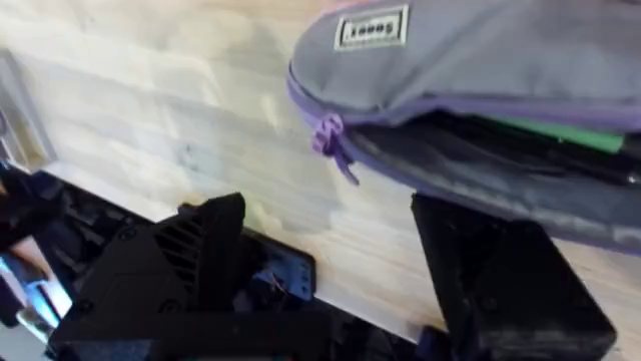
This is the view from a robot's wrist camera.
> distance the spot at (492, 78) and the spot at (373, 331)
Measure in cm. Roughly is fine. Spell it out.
thirty-four centimetres
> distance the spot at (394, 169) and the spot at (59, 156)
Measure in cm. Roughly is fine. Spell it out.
sixty-two centimetres
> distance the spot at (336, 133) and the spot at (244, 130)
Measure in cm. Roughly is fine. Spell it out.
nineteen centimetres
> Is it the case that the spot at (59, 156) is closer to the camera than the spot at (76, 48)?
no
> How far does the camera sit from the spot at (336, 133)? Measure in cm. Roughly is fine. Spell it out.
eighteen centimetres
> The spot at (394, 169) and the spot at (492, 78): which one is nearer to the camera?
the spot at (492, 78)
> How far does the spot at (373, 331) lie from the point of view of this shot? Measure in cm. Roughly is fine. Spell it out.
forty-two centimetres
